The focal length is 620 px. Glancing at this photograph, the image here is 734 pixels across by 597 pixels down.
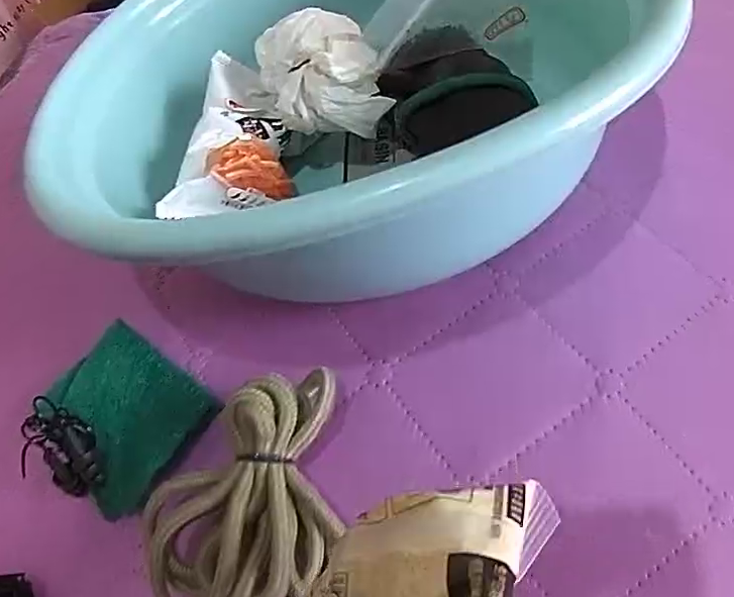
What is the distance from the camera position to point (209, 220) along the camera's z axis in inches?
6.26

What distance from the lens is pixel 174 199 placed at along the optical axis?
0.233 m

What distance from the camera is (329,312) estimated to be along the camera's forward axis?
0.834ft

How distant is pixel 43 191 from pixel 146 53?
13.0 cm

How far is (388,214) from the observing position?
147 millimetres

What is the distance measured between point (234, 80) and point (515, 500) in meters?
0.247

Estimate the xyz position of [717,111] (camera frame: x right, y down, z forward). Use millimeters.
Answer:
(163, -101, 259)

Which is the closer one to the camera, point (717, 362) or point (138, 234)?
point (138, 234)

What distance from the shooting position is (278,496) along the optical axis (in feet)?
0.622

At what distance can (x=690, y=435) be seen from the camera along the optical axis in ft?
0.589

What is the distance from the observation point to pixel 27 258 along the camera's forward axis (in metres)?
0.342

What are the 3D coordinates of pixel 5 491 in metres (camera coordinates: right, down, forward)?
(-0.178, 0.081, 0.255)

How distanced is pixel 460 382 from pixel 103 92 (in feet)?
0.715

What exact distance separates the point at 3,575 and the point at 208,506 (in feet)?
0.370

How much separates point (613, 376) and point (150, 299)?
210 mm

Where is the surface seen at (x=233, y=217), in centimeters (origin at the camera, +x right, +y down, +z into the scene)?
(-3.4, -2.2, 15.6)

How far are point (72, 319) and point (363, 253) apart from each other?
0.608 ft

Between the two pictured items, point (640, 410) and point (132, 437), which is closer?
point (640, 410)

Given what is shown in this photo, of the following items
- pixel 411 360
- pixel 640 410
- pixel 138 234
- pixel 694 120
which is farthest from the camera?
pixel 694 120

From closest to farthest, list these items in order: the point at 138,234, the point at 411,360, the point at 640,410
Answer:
the point at 138,234 → the point at 640,410 → the point at 411,360

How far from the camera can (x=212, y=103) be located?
0.919 ft

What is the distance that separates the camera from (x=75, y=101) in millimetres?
258

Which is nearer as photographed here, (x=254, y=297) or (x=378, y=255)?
(x=378, y=255)
